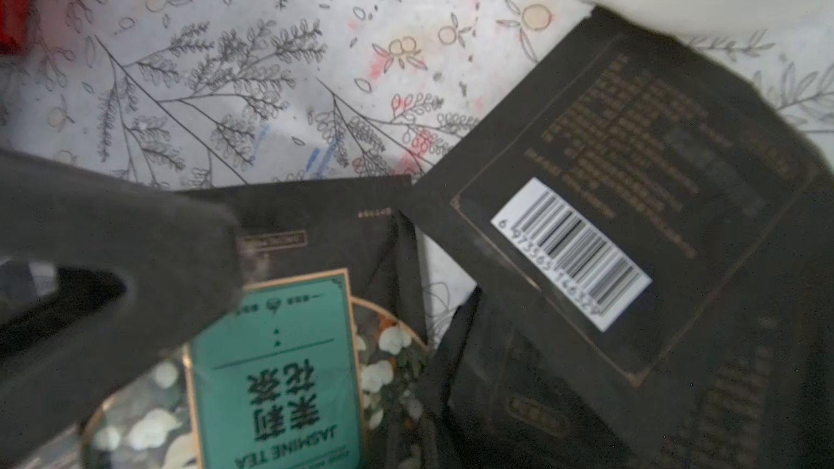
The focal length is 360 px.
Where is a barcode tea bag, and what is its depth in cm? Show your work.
Pixel: (630, 195)
Edges: (522, 331), (760, 98)
Apparent size = √((760 - 522)² + (331 - 98)²) = 333 px
Real size ≈ 8.2 cm
Distance = focal length × real size / apparent size = 360 × 8.2 / 333 = 8.9 cm
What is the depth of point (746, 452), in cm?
7.9
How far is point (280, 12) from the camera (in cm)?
12.5
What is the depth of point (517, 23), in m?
0.113
